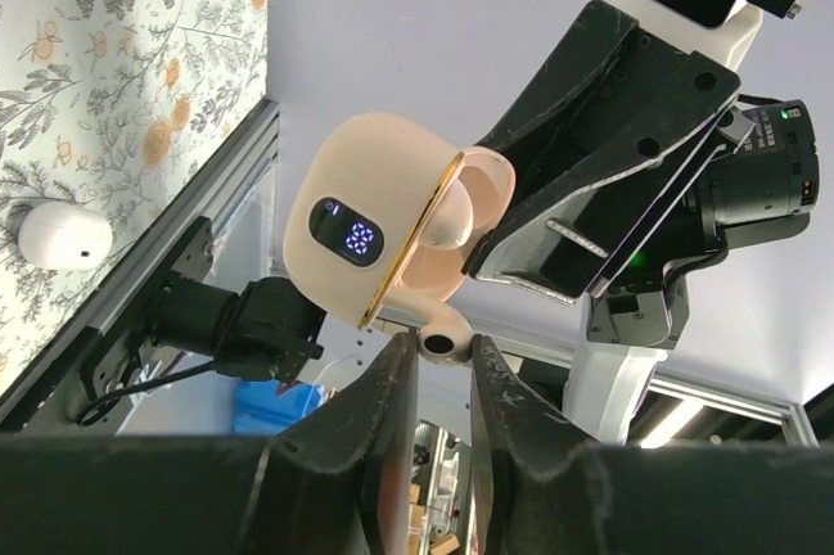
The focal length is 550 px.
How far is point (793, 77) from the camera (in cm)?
58.4
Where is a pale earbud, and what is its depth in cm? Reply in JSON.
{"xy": [447, 231], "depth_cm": 13.6}
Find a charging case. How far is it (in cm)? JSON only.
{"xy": [402, 199], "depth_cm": 13.1}
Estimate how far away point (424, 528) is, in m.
3.910
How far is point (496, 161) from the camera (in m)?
0.147
